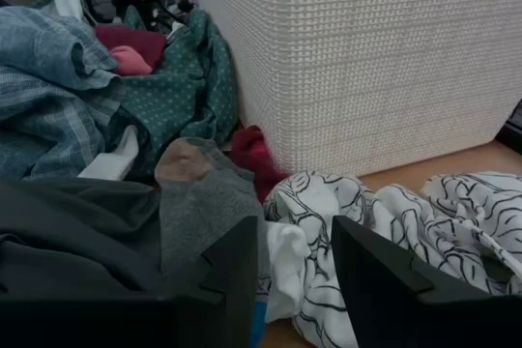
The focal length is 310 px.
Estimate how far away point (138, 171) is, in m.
0.276
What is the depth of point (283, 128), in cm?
24.5
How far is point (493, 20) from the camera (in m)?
0.234
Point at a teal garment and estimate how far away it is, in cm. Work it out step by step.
Location: (180, 101)
Edge pixels: (123, 101), (235, 82)
Size in the image = √((235 - 123)² + (101 - 82)²) = 114 px
True size ≈ 11.3 cm
Depth = focal length · true size / size in the image = 310 · 11.3 / 114 = 30.7 cm
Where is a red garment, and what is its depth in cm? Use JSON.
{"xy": [115, 35], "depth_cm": 32.3}
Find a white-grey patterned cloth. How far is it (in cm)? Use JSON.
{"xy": [38, 93], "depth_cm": 22.6}
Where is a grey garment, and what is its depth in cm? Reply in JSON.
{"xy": [208, 196], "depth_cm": 22.6}
